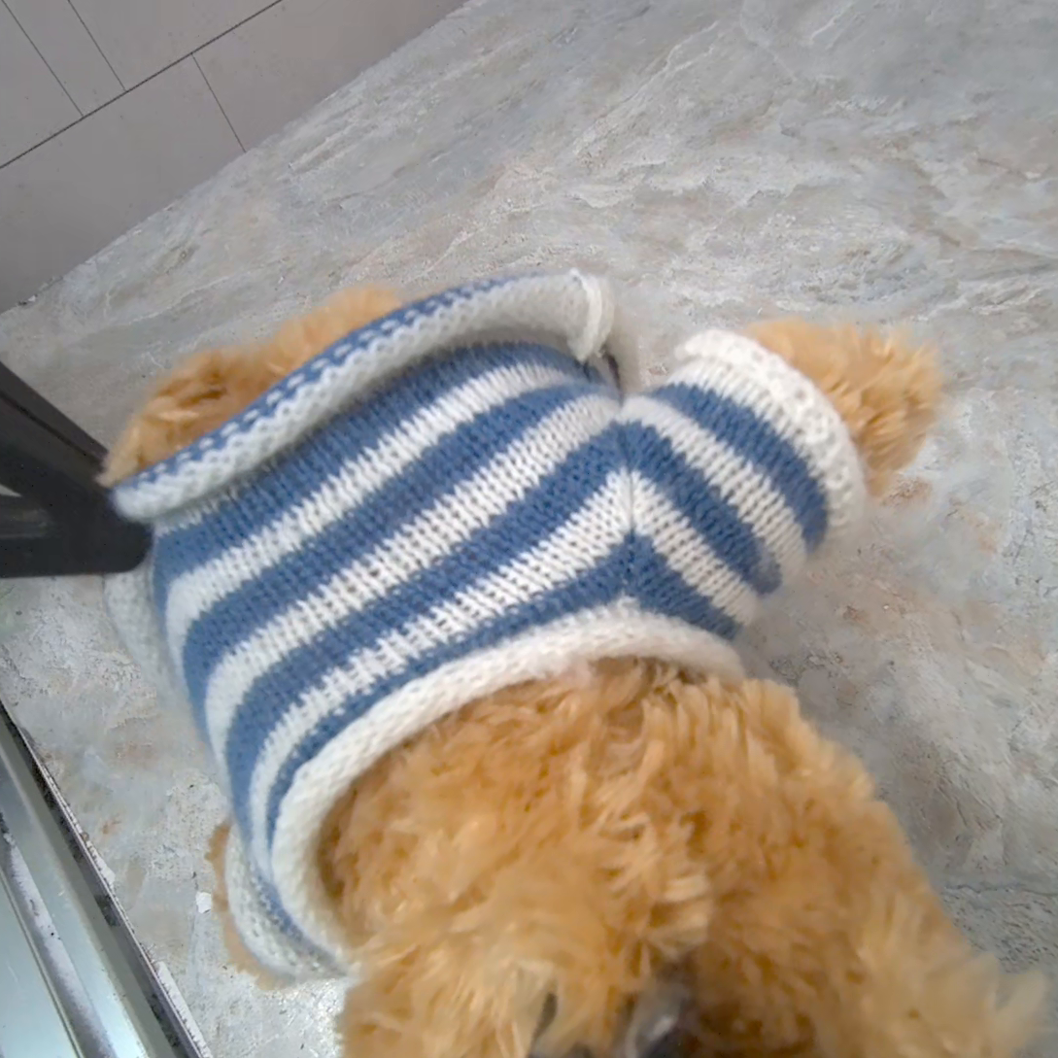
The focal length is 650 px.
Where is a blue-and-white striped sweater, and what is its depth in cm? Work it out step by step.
Location: (458, 519)
Edge pixels: (208, 740), (750, 341)
Apparent size = √((750 − 208)² + (740 − 341)²) = 673 px
Actual size ≈ 11.4 cm
Depth = focal length × actual size ÷ apparent size = 650 × 11.4 ÷ 673 = 11.0 cm
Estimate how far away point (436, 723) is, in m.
0.096
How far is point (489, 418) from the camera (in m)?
0.106
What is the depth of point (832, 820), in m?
0.093
